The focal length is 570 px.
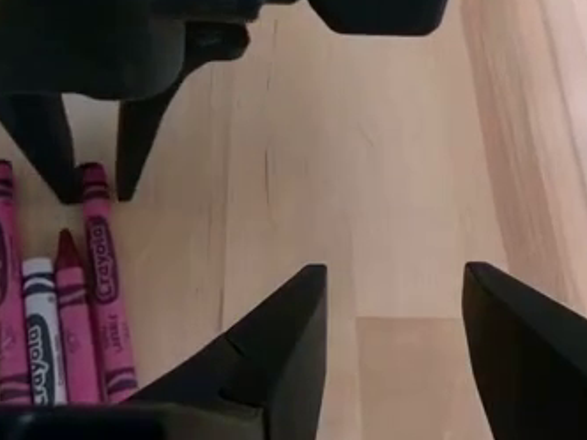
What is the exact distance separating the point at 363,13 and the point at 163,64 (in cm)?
6.3

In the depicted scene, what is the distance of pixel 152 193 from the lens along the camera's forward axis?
204 mm

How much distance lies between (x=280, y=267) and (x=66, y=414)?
0.167m

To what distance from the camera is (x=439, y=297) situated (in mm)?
214

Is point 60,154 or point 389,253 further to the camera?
point 389,253

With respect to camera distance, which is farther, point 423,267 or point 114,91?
point 423,267

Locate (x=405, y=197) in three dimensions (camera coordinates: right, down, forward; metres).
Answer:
(0.045, -0.009, 0.227)

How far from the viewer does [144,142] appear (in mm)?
181

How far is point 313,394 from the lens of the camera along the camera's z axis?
0.294ft

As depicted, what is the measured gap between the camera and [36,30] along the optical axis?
8.7 cm

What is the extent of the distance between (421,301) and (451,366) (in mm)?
25

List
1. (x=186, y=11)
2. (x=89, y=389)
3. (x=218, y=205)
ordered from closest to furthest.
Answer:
(x=186, y=11), (x=89, y=389), (x=218, y=205)

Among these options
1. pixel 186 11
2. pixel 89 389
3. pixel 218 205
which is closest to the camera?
pixel 186 11

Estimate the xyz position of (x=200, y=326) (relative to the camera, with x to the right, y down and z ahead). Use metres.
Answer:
(-0.029, 0.034, 0.191)

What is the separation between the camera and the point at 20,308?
0.577ft

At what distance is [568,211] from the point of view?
0.796ft

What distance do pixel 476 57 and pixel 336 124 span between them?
8.7 centimetres

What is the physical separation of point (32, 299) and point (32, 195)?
37mm

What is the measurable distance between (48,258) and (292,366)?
0.436 ft

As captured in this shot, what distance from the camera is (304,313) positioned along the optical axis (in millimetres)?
84

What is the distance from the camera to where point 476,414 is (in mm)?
200

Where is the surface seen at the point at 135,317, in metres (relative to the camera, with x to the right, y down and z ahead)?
(-0.049, 0.030, 0.188)
